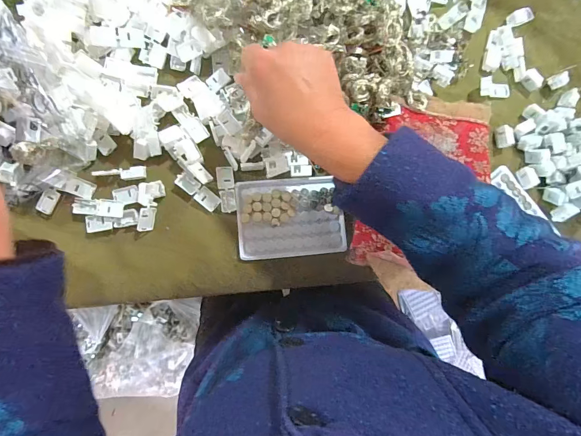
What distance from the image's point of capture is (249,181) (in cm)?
40.0

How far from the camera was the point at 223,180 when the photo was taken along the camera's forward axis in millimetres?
394

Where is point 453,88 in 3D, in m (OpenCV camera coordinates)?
(0.221, -0.176, 0.451)

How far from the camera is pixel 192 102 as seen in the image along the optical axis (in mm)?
391

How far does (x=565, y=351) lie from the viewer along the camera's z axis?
202 mm

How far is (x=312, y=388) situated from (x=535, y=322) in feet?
0.53

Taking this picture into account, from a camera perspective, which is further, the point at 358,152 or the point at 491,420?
the point at 358,152

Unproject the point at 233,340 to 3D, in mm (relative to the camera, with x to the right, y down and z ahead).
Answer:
(-76, 163, 443)

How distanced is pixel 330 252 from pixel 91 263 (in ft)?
0.90

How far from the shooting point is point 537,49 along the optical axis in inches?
18.48

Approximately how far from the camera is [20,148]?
1.055ft

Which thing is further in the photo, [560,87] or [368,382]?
[560,87]

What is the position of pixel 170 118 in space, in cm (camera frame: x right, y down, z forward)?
(-14.2, -11.7, 39.1)

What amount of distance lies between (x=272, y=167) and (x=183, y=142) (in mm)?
106

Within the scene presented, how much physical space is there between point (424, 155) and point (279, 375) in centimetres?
21.1

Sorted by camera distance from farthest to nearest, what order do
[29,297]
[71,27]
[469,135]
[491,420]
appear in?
[469,135], [71,27], [29,297], [491,420]

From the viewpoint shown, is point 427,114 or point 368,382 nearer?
point 368,382

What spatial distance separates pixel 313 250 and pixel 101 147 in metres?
0.27

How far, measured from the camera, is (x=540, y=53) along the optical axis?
46.8 centimetres

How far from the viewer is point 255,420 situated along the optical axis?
0.782ft

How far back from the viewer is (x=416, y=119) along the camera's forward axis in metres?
0.41

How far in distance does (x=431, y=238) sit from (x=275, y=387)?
0.555 feet

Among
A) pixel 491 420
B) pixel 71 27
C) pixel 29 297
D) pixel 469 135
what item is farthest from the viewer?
pixel 469 135
